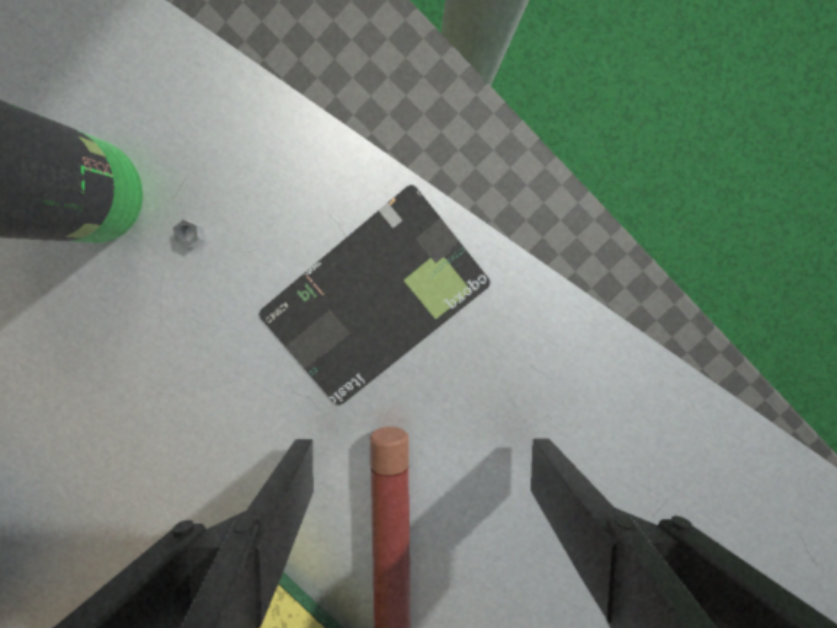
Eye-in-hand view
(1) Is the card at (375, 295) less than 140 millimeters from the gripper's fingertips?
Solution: Yes.
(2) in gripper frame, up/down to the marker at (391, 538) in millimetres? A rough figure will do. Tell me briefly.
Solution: Should be 31 millimeters down.
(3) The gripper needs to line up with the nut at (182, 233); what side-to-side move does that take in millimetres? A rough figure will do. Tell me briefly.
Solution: For the nut at (182, 233): 99 millimeters to the left.
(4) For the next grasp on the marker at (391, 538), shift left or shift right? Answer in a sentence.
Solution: That's left.
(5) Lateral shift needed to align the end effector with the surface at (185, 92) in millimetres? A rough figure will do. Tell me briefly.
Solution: 95 millimeters to the left, approximately.
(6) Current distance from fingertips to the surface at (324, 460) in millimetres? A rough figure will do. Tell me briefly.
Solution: approx 47 millimeters
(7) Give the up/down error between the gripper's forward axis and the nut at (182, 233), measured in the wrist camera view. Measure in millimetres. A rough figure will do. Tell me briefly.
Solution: Estimate: 94 millimeters up.
